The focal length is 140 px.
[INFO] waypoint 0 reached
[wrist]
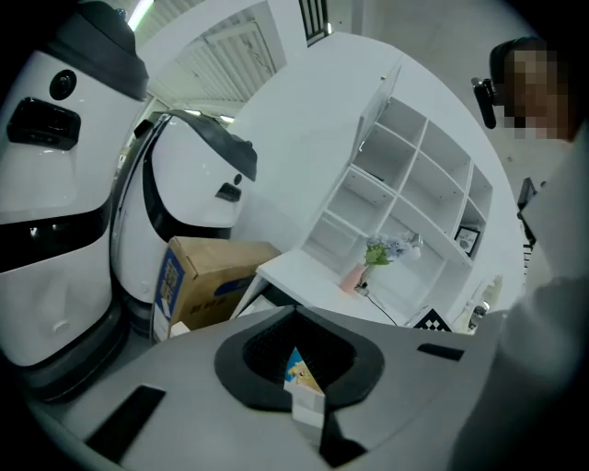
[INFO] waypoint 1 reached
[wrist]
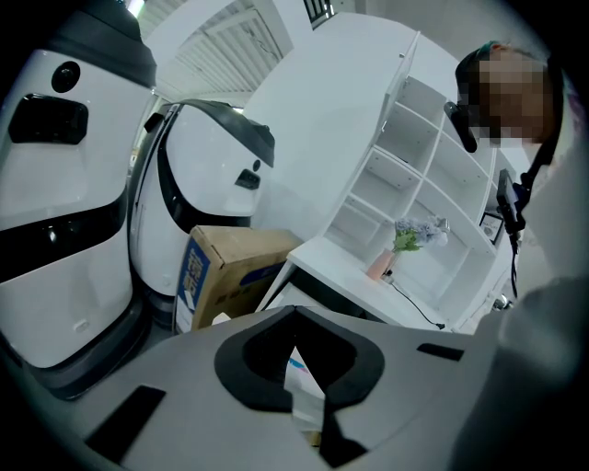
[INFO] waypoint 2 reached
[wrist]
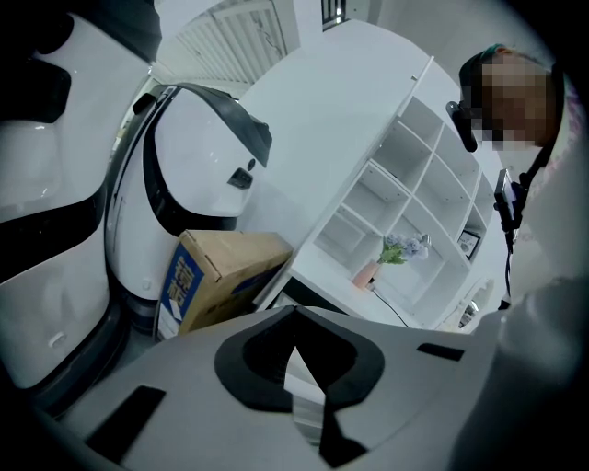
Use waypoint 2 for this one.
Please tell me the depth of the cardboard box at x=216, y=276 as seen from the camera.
About 24.6 centimetres.
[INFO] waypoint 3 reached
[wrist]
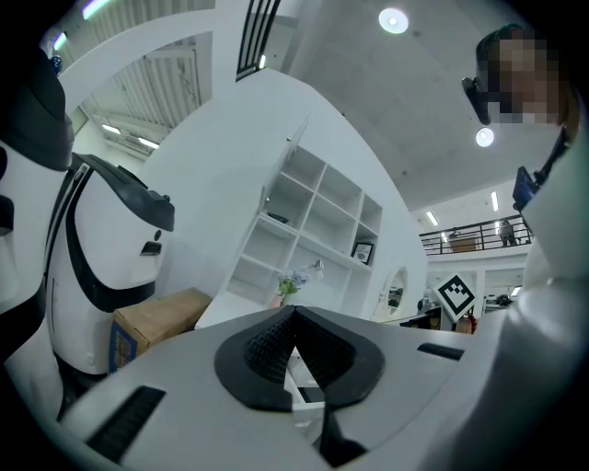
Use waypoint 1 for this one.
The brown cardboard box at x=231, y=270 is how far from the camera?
About 30.8 centimetres.
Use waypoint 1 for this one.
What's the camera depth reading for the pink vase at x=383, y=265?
About 44.1 centimetres.
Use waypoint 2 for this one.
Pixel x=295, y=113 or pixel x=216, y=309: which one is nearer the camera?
Pixel x=216, y=309.
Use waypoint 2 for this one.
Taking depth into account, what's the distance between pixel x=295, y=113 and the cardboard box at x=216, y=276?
About 99.9 centimetres.
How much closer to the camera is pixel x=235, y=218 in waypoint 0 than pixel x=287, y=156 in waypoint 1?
10.8 centimetres.
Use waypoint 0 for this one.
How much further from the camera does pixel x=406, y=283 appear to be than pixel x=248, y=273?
About 21.6 centimetres.
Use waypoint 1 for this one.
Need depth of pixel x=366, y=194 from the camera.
About 65.8 centimetres.
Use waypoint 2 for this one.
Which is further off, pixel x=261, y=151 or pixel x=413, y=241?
Pixel x=261, y=151.
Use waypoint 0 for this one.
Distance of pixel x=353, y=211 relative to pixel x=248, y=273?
About 61.4 centimetres.
